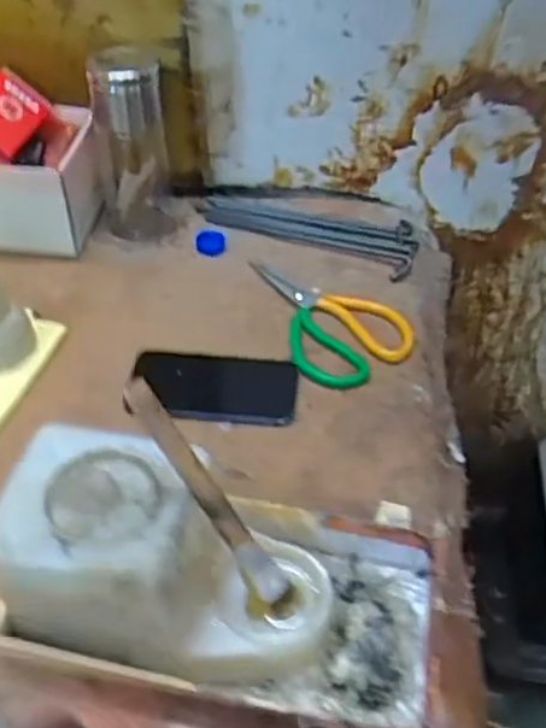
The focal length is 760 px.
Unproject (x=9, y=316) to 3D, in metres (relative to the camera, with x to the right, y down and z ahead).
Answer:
(-0.232, -0.042, 0.672)

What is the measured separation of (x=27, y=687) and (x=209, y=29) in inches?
23.35

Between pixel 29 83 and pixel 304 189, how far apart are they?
31.2 centimetres

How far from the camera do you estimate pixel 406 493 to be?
592 millimetres

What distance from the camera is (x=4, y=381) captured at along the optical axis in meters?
0.67

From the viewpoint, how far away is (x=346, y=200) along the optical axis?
0.88 meters

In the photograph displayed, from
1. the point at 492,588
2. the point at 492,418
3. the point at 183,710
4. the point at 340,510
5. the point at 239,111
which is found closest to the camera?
the point at 183,710

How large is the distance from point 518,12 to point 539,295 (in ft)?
1.17

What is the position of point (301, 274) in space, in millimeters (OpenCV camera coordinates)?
(30, -93, 794)

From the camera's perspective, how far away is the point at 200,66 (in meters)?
0.76

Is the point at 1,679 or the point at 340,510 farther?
the point at 340,510

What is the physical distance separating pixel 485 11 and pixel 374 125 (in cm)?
15.2

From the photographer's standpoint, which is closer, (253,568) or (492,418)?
(253,568)

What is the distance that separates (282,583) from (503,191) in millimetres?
582

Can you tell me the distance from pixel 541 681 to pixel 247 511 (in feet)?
2.80

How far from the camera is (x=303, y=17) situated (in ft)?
2.46

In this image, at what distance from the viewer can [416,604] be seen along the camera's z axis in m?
0.52

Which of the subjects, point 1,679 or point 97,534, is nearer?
point 97,534

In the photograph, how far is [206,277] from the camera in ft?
2.54

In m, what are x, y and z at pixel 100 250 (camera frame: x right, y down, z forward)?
(-0.179, -0.118, 0.795)

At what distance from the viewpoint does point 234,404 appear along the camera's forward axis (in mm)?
648

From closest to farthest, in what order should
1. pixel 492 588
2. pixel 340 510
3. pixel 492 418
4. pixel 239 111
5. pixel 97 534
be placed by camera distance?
pixel 97 534, pixel 340 510, pixel 239 111, pixel 492 418, pixel 492 588

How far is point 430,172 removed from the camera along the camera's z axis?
34.00 inches
